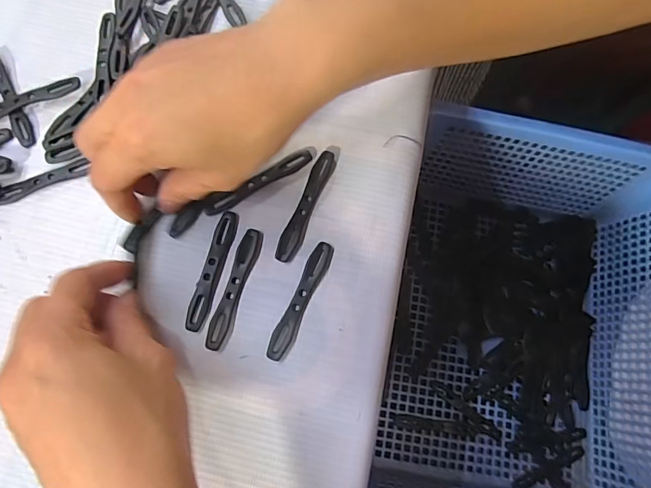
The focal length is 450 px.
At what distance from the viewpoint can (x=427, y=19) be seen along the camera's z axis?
0.629 feet

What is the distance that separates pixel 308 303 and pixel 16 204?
0.182 meters

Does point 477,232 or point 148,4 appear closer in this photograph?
point 148,4

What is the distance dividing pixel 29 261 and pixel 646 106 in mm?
531

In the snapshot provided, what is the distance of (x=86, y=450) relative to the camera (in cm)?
15.8

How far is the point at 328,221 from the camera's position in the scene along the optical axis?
0.844ft

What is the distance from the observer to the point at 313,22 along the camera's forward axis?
0.186m

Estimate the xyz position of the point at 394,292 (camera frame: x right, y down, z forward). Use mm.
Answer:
(39, 27, 252)

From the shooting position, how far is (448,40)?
0.207m

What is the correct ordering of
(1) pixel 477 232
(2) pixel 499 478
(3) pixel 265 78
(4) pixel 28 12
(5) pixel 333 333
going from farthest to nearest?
1. (1) pixel 477 232
2. (2) pixel 499 478
3. (4) pixel 28 12
4. (5) pixel 333 333
5. (3) pixel 265 78

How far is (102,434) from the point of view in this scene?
159 mm

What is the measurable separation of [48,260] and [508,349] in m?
0.361

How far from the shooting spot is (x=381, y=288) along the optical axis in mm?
251

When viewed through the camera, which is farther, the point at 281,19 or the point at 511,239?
the point at 511,239

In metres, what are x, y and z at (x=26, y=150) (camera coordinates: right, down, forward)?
(-0.180, -0.056, 0.267)

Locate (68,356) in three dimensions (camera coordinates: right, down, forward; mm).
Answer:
(-98, 43, 169)

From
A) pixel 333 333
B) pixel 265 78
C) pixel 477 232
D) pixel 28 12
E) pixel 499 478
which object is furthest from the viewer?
pixel 477 232

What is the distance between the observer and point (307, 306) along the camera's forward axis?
247 mm

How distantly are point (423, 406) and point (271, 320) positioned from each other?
0.645ft

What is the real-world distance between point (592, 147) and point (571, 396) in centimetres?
21.2

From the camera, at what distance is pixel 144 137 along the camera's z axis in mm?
187

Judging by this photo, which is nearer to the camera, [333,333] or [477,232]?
[333,333]

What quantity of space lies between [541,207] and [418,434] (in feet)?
0.777
